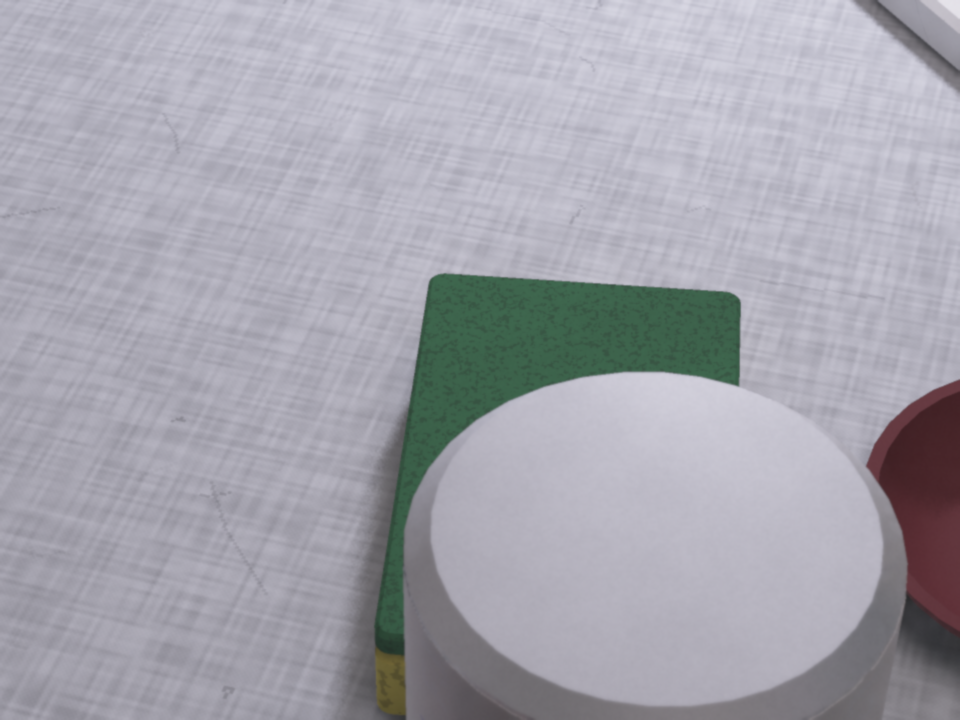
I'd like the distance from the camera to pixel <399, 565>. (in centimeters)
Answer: I'd say 46.0 cm.
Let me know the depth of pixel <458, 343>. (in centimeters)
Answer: It's 50.5 cm away.
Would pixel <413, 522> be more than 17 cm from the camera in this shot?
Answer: yes
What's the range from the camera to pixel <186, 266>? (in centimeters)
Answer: Looks like 56.0 cm.
